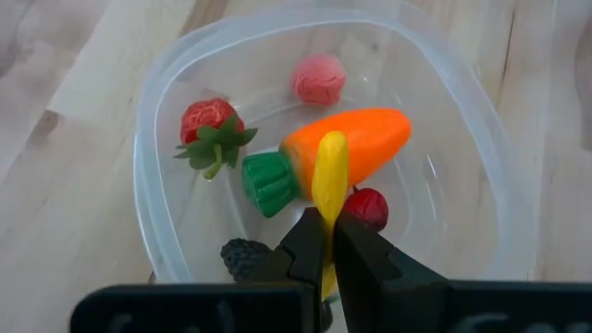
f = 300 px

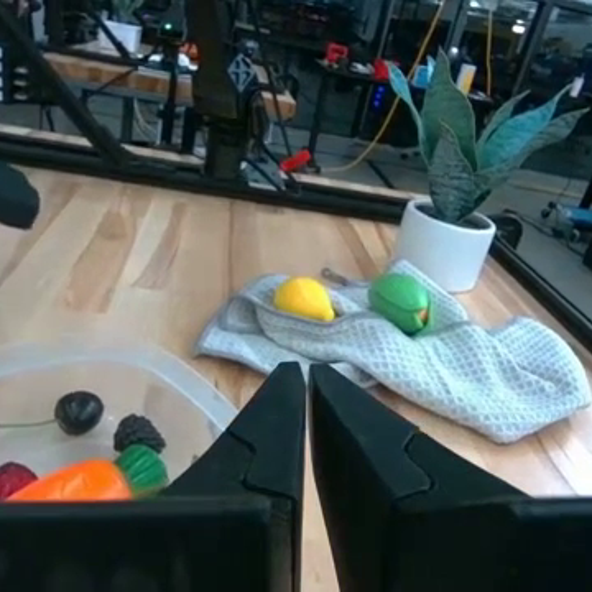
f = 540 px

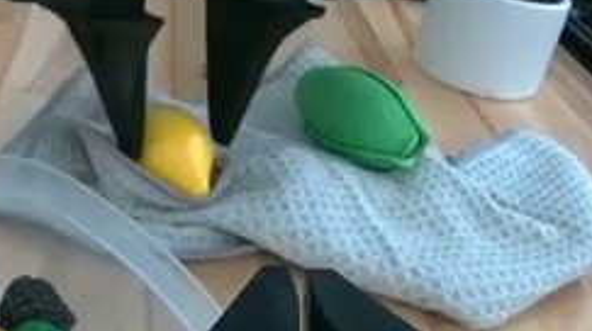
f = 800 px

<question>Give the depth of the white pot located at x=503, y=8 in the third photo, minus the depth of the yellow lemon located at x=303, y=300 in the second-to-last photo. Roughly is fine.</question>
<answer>0.12 m</answer>
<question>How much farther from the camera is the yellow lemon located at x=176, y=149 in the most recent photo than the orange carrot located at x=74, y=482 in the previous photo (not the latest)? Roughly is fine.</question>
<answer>0.16 m</answer>
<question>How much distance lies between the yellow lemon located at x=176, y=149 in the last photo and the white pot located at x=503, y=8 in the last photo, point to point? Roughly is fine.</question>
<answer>about 0.29 m</answer>
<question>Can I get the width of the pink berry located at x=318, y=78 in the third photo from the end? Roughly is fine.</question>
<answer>about 0.03 m</answer>
